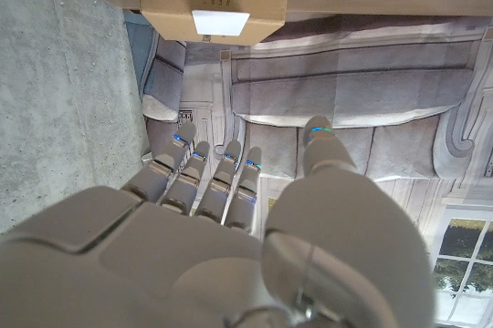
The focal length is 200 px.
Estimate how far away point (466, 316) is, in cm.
68.2
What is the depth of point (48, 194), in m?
0.372
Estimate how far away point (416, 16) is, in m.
0.452
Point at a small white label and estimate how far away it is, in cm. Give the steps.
Pixel: (215, 23)
Edge pixels: (195, 22), (244, 24)
Size in pixels = √((244 - 195)² + (24 - 22)²) = 49 px
Actual size ≈ 5.4 cm
Depth = focal length · actual size / size in pixels = 200 · 5.4 / 49 = 22.0 cm
